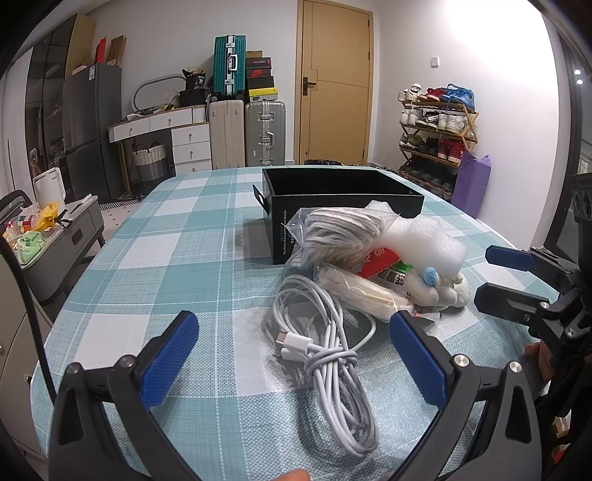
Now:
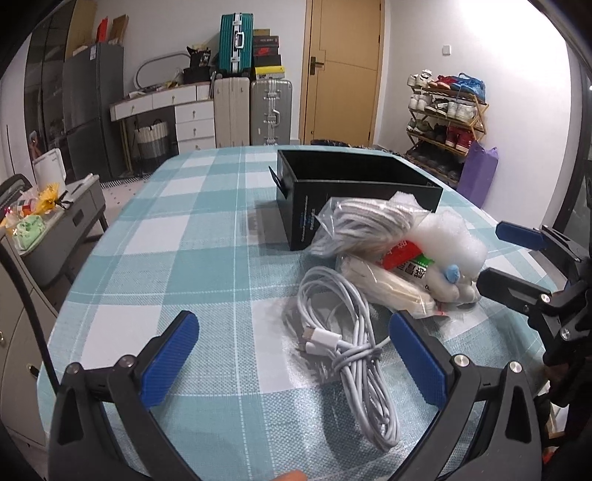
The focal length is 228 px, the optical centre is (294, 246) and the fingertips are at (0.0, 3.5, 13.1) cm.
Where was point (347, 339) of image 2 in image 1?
[322, 344]
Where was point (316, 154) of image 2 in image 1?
[297, 170]
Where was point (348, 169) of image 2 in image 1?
[326, 183]
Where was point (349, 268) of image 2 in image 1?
[325, 277]
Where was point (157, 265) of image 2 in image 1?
[148, 278]
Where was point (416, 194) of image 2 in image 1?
[392, 202]
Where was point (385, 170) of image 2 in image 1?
[364, 182]
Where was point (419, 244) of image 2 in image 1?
[396, 250]
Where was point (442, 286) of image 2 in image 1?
[421, 290]
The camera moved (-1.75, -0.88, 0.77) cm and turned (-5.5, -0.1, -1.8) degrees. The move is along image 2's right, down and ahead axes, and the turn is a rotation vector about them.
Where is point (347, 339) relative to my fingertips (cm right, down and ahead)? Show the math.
Same point in image 1: (322, 344)
Lens distortion: too large to triangulate
Depth by eye ~ 15.0 cm
Right of the camera ~ 3.8 cm
Down from the camera ~ 6.6 cm
Offset = (right, down, depth) - fingertips = (3.8, 6.6, 15.0) - (0.0, 3.5, 13.1) = (3.8, 3.1, 1.9) cm
Between the fingers? no
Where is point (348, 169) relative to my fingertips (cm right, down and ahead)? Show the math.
Same point in image 1: (326, 183)
Lens distortion: too large to triangulate
Depth by eye ~ 30.0 cm
Right of the camera ~ 7.5 cm
Down from the camera ~ -10.8 cm
Offset = (right, down, depth) - fingertips = (7.5, -10.8, 30.0) - (0.0, 3.5, 13.1) = (7.5, -14.3, 16.9) cm
Between the fingers? no
